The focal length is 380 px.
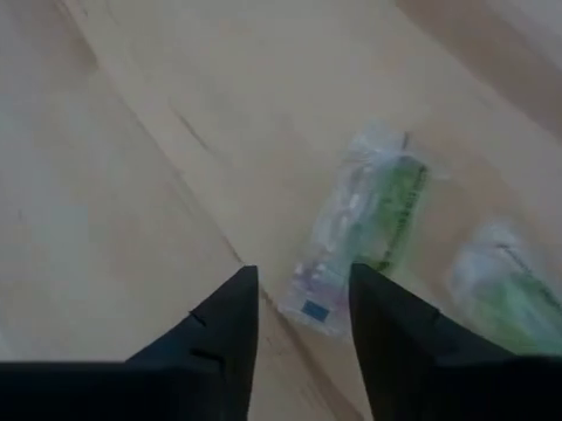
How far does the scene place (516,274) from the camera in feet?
0.430

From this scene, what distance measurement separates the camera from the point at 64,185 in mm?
151

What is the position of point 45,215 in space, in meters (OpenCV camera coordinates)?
(-0.096, 0.002, 0.149)

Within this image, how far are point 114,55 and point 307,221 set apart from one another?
0.110 metres

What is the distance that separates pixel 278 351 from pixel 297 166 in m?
0.068

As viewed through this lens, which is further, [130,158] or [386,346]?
[130,158]

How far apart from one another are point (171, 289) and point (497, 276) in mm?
114

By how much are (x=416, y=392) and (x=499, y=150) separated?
107 millimetres

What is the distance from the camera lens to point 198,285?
13.9cm

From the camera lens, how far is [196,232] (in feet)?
0.469

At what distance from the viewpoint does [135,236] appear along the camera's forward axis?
0.144 m

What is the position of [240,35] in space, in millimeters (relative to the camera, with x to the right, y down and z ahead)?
(-17, -72, 157)

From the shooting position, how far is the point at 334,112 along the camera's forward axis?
5.81 inches

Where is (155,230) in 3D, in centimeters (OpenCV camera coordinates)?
(-4.9, 0.8, 14.4)

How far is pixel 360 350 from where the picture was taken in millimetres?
93

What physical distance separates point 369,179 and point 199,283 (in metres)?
0.073

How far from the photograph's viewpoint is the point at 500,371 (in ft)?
0.149

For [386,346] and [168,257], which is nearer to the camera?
[386,346]

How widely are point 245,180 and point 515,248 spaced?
0.098 meters

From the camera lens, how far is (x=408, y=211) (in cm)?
13.8

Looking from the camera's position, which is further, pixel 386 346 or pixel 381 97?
pixel 381 97
